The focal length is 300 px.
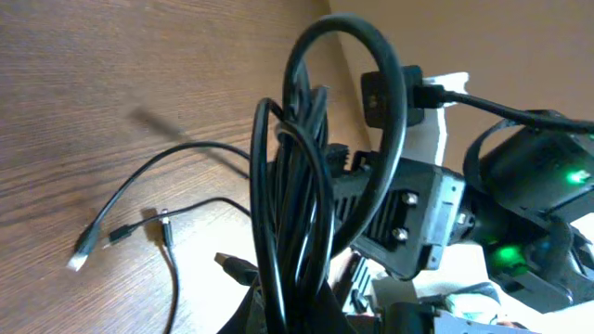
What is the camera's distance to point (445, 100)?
7.92 inches

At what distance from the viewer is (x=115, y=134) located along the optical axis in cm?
26.5

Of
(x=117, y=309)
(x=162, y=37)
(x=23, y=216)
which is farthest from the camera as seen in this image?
(x=162, y=37)

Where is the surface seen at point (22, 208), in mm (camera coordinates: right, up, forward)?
(-186, -27, 202)

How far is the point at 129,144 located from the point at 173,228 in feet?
0.29

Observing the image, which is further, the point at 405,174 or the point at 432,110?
the point at 432,110

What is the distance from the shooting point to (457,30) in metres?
0.74

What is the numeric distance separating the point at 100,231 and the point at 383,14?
2.721 ft

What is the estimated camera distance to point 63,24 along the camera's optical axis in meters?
0.25

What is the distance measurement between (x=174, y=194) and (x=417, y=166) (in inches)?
9.32

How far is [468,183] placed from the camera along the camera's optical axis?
9.05 inches

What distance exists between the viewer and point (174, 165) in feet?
1.02

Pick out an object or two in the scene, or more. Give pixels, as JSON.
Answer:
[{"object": "cords", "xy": [295, 186]}]

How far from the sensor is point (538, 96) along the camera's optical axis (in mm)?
701

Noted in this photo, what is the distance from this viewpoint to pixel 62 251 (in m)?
0.22

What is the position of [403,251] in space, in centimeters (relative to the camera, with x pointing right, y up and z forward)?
(6.0, -4.8, 17.1)

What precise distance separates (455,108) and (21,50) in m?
0.85

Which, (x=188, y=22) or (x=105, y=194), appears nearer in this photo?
(x=105, y=194)
